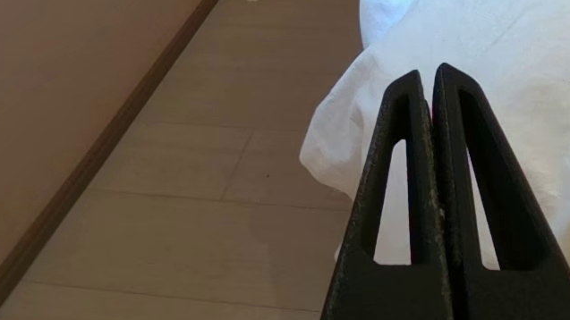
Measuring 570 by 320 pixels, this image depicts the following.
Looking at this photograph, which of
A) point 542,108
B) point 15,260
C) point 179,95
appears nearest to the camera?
point 542,108

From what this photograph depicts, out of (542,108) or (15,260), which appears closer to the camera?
(542,108)

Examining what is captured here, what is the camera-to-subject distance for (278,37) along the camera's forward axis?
1.436 metres

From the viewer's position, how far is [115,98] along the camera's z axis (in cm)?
122.5

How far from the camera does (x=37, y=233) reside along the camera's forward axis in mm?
1031

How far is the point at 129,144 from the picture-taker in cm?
121.1

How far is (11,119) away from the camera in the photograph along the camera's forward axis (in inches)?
37.99

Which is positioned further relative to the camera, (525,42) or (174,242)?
(174,242)

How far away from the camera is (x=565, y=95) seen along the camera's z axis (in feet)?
1.140

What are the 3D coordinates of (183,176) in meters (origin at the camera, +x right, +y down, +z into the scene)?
(-0.172, 0.028, 1.118)

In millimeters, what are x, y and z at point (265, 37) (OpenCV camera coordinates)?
(-37, -299, 1443)

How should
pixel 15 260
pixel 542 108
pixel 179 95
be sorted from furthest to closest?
pixel 179 95, pixel 15 260, pixel 542 108

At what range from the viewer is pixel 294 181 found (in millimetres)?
1066

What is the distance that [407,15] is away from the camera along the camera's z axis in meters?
0.460

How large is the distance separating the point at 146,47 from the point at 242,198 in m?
0.454

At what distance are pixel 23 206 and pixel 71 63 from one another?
10.06 inches

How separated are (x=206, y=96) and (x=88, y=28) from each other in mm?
279

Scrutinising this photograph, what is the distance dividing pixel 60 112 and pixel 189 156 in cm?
23.3

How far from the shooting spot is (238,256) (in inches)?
37.93

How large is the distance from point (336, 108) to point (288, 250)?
1.475 ft

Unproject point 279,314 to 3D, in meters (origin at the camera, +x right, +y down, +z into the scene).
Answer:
(0.001, 0.220, 0.872)

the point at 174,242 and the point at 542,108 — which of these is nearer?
the point at 542,108

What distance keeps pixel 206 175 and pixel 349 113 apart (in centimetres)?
61.9
